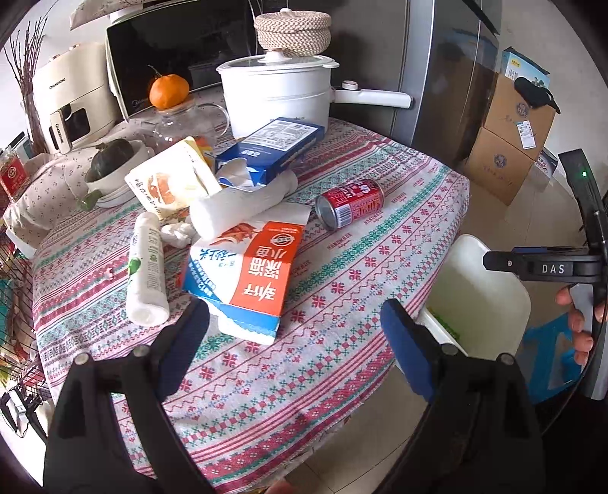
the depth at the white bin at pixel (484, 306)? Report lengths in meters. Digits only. 0.372
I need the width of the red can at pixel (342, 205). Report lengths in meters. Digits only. 0.046
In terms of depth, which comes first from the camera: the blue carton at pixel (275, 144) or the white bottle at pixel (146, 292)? white bottle
